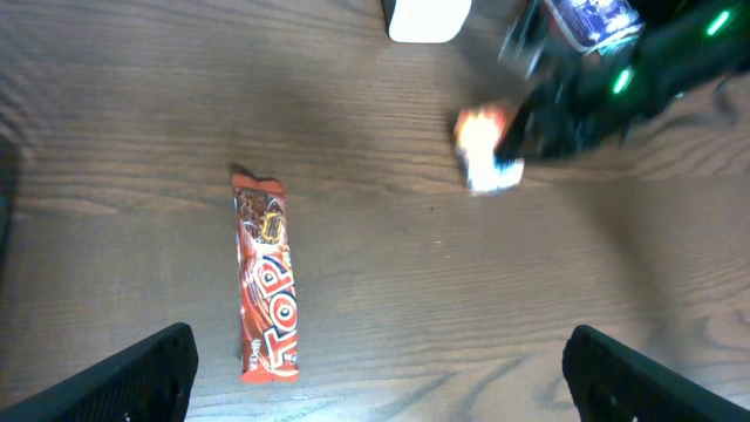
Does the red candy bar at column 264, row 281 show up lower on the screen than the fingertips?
no

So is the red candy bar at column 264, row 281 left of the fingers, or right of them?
left

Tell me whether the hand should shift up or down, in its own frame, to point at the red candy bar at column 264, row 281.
down

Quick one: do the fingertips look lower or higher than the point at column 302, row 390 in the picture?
higher

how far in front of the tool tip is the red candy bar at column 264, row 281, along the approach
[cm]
19.2

